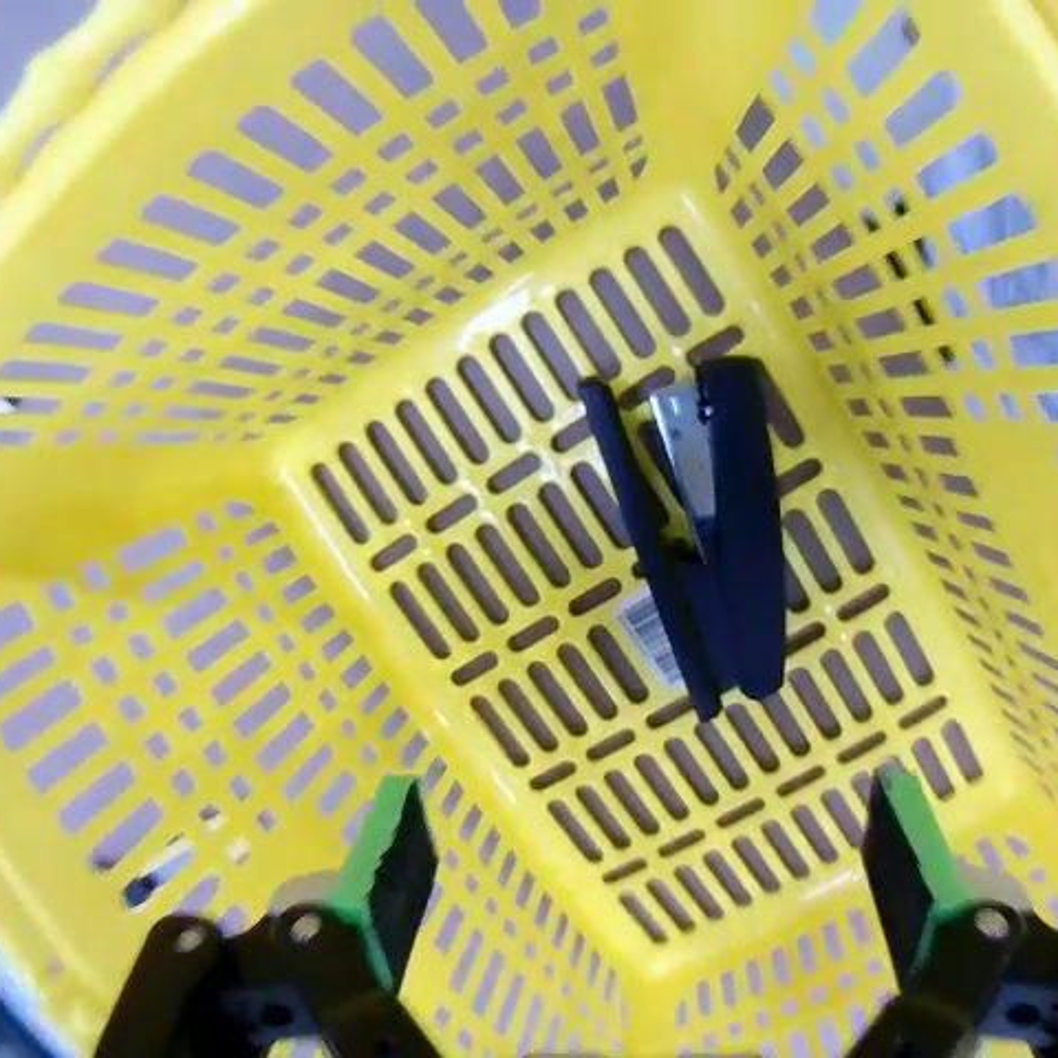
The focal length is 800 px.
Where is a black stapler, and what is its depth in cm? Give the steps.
Location: (719, 589)
Edge pixels: (671, 386), (720, 693)
Size in pixels = √((720 − 671)² + (693 − 386)²) = 311 px
Actual size ≈ 10.4 cm
Distance from the camera = focal length × actual size / size in pixels = 800 × 10.4 / 311 = 26.8 cm
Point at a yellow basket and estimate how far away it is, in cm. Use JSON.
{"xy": [289, 265], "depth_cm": 16.3}
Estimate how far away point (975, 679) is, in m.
0.284
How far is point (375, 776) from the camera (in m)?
0.251
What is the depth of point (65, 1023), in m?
0.118
